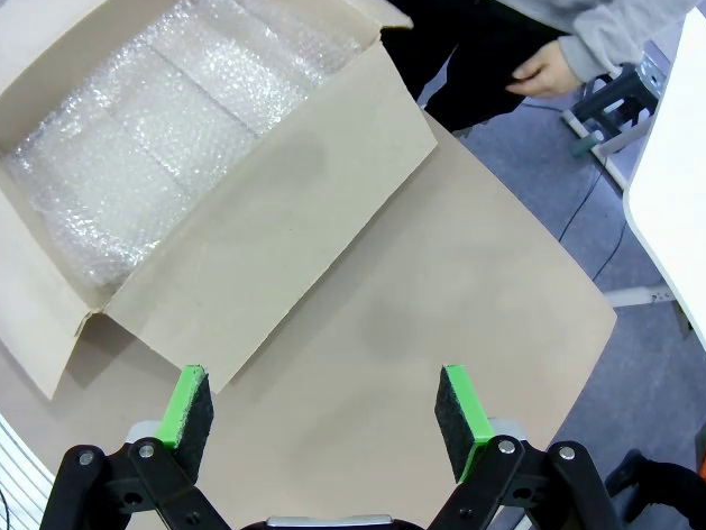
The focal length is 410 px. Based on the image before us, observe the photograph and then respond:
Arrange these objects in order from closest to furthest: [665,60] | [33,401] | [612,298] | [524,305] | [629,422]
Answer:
1. [33,401]
2. [524,305]
3. [612,298]
4. [629,422]
5. [665,60]

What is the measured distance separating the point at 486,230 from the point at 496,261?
0.037 m

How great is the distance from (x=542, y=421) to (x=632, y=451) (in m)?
1.632

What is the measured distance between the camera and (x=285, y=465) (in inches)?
14.41

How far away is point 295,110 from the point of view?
0.322 metres

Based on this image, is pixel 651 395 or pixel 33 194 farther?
pixel 651 395

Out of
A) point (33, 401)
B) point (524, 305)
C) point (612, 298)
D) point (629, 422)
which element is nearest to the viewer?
point (33, 401)

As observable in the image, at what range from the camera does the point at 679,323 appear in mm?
1625

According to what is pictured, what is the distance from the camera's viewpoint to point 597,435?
4.616 ft

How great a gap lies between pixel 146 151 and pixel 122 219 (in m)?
0.078

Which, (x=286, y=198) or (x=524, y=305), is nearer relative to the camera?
(x=286, y=198)

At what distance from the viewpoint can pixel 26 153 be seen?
340 millimetres

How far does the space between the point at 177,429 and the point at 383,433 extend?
1.075 feet

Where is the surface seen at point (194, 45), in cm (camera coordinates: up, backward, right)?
(24.9, -38.8, -17.8)

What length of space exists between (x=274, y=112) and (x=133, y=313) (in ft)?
0.795

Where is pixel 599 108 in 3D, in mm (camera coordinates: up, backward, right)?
(731, -1538, 1142)

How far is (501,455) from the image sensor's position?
90mm

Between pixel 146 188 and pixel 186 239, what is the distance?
131 mm

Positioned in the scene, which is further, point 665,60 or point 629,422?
point 665,60

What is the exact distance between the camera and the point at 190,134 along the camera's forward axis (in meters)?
0.392

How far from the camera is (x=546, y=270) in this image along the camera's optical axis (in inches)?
18.15

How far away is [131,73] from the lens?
388 millimetres

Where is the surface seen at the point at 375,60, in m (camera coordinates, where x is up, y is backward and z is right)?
(0.195, -0.352, 0.021)
